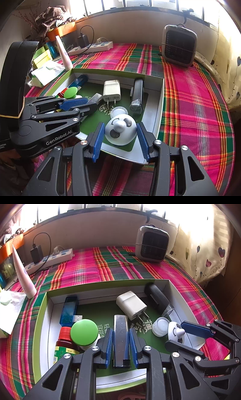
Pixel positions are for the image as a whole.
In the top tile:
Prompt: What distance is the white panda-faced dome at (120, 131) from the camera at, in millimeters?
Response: 112 mm

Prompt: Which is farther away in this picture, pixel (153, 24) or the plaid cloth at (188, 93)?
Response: Pixel (153, 24)

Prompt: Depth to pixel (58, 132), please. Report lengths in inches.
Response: 2.8 in

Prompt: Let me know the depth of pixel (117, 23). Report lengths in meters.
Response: 0.390 m

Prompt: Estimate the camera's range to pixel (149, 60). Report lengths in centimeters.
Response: 27.5 cm

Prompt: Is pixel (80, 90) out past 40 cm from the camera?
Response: No

